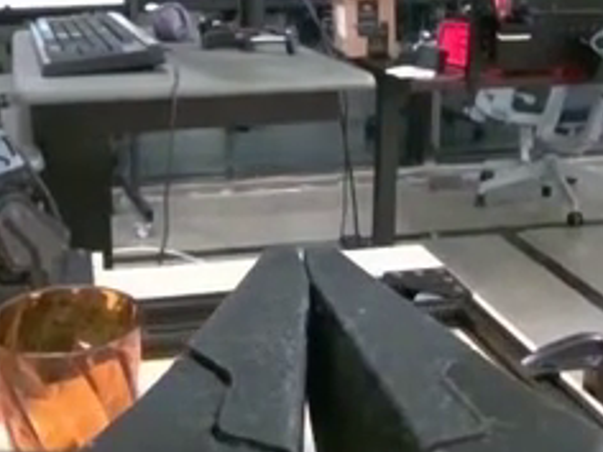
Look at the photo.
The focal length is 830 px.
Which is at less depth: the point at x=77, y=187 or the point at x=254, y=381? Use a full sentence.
Of the point at x=77, y=187 and the point at x=254, y=381, nearest the camera position is the point at x=254, y=381.
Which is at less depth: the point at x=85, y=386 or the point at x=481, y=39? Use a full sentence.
Of the point at x=85, y=386 and the point at x=481, y=39, nearest the camera position is the point at x=85, y=386.
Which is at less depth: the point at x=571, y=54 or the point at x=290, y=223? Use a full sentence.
Of the point at x=571, y=54 and the point at x=290, y=223, nearest the camera position is the point at x=571, y=54.
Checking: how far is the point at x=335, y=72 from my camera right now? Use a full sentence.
The camera's distance to the point at x=335, y=72 comes out to 109.5 cm.
